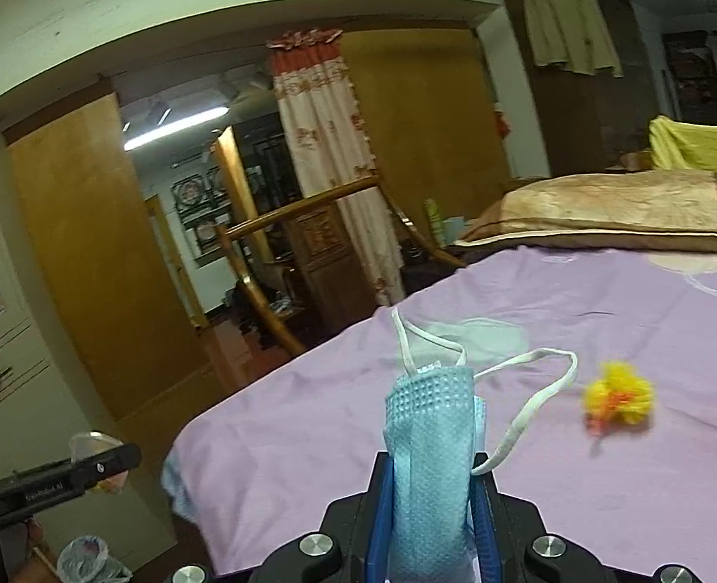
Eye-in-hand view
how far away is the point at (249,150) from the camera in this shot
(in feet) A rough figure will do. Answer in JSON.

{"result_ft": 13}

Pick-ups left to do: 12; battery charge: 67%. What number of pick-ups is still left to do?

There are 12 pick-ups left to do.

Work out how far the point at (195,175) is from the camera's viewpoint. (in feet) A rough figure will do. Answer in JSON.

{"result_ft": 17}

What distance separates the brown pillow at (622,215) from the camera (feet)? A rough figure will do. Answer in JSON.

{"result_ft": 2}

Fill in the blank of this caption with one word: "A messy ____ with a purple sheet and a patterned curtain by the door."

Bedroom

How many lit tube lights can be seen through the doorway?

One lit tube light can be seen through the doorway.

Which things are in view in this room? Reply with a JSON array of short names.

["face mask", "gripper", "bed", "purple sheet", "pillow", "curtain", "tube light", "yellow puffy object", "yellow cloth"]

